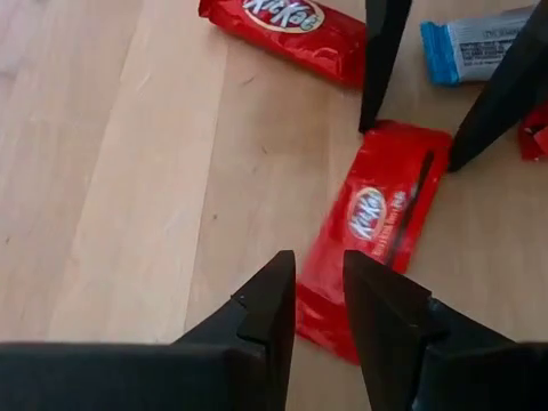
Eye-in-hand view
Say the depth of pixel (324, 394).
4.6 inches
Say the depth of pixel (475, 259).
5.2 inches
Say the depth of pixel (376, 216).
5.1 inches
Say the depth of pixel (58, 147).
6.1 inches
Say the depth of pixel (26, 308).
5.1 inches
Say the depth of pixel (219, 242).
5.4 inches
Need depth of pixel (502, 88) from the camera.
4.6 inches
